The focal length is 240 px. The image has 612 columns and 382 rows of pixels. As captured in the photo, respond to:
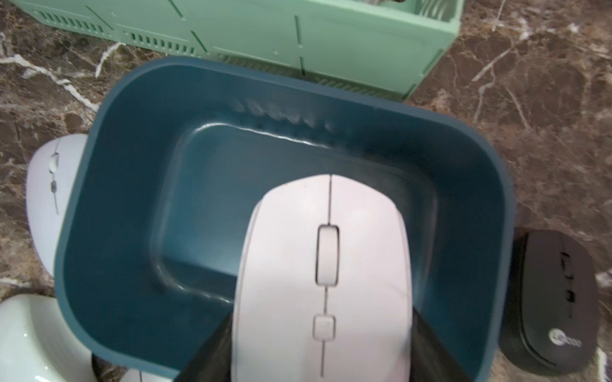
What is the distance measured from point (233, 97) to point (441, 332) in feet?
0.68

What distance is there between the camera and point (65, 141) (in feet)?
0.64

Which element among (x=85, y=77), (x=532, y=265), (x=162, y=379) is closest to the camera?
(x=162, y=379)

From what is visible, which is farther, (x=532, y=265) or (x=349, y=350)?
(x=532, y=265)

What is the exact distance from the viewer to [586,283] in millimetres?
162

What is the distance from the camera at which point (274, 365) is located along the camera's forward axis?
2.77 inches

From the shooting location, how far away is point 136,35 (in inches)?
7.81

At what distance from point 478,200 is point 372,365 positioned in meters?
0.13

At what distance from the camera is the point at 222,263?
0.20 m

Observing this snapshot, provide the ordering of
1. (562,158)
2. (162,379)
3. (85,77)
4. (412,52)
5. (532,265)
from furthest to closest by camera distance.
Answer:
(85,77) > (562,158) > (532,265) > (412,52) > (162,379)

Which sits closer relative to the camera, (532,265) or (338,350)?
(338,350)

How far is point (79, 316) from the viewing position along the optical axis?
0.14 meters

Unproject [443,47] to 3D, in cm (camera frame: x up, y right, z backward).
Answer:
(7.1, 7.4, -12.4)

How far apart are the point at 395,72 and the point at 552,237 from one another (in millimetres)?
164

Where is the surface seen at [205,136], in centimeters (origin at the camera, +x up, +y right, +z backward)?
(4.3, -8.2, -20.2)

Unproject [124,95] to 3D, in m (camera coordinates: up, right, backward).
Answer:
(0.053, -0.107, -0.146)

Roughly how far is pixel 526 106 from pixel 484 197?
0.12 meters

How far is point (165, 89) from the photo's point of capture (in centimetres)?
15.6

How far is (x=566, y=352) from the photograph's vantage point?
15.4cm

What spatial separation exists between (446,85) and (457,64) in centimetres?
2.0

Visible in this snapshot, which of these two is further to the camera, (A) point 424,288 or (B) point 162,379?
(A) point 424,288

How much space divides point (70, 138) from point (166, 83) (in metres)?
0.11

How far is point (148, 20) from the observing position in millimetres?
173
